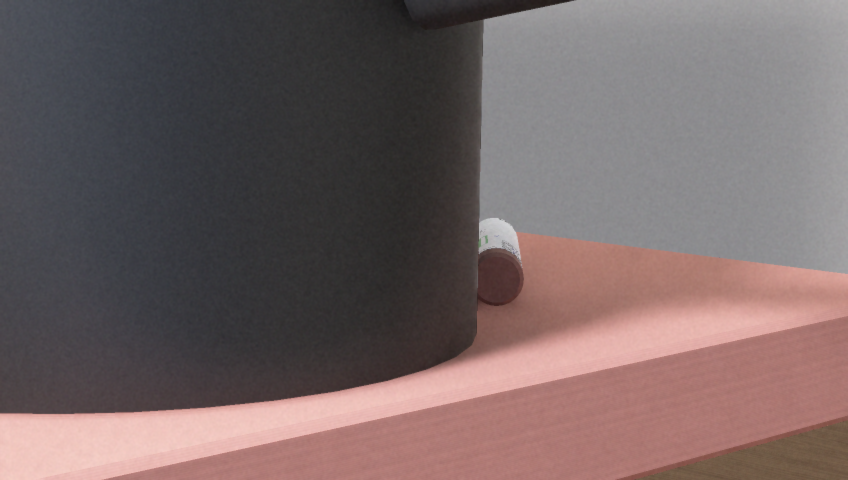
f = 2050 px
For this image, determine the depth of the marker at (x=498, y=263). Report lengths in centimetres. Round it.
52 centimetres
At what distance from the camera does the spot at pixel (x=117, y=285) appear, in centimetres? Round it.
40 centimetres
Estimate the camera's range to the spot at pixel (x=101, y=302). Report lengths in centimetres. Round it.
40 centimetres
Say the depth of the spot at pixel (x=338, y=242). Report lengths in centimetres. Round it.
42 centimetres
Of the spot at pixel (x=761, y=344) and the spot at pixel (x=163, y=212), which one is farther from the camera?
The spot at pixel (x=761, y=344)
Compute the depth of the spot at pixel (x=444, y=162) in camera coordinates. Report lengths in centimetres. Round it.
44 centimetres
How far does the spot at pixel (x=65, y=113) lie from the point of view of this shot, in centimetres? Round it.
39 centimetres
